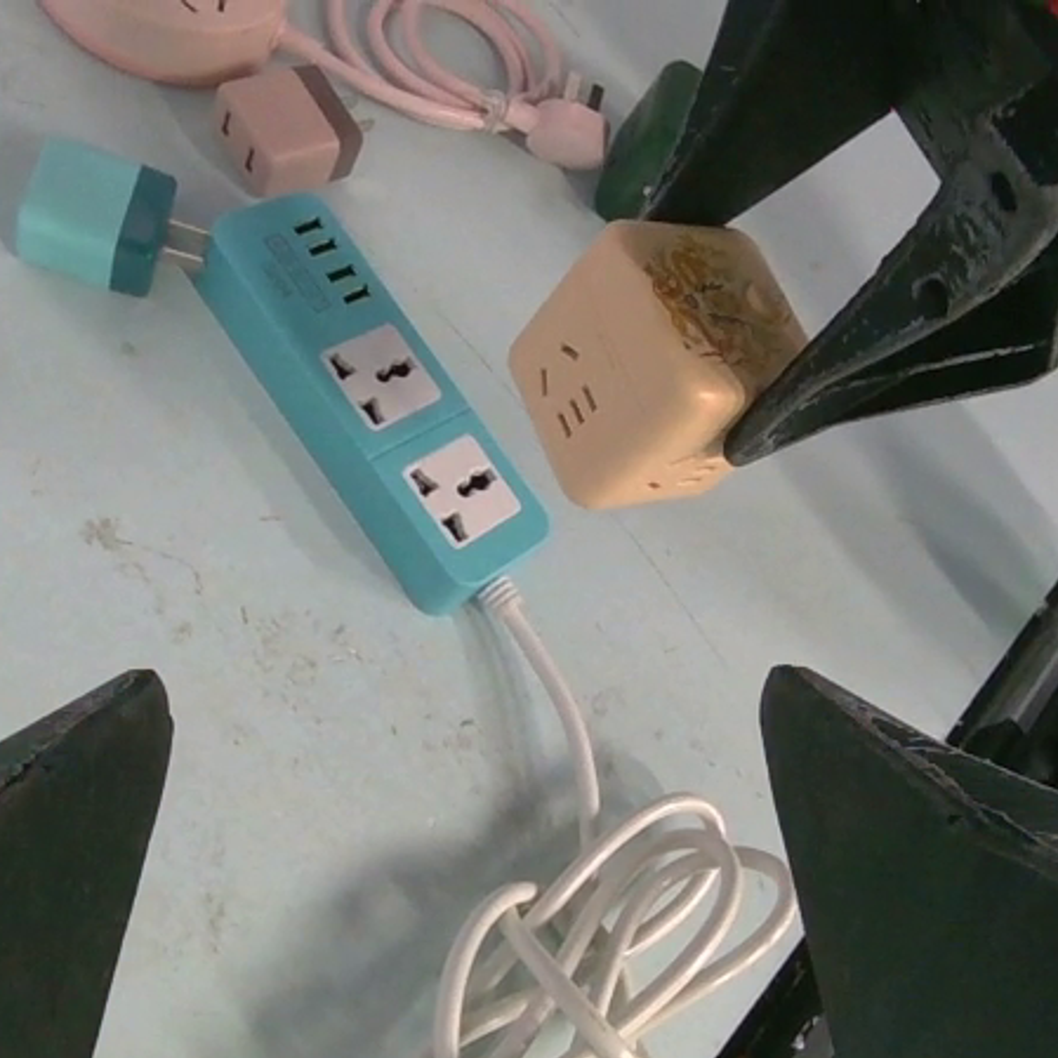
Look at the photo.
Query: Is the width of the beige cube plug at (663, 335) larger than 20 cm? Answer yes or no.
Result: No
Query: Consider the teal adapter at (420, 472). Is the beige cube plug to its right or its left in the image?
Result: Right
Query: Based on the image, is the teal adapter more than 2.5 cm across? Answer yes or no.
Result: Yes
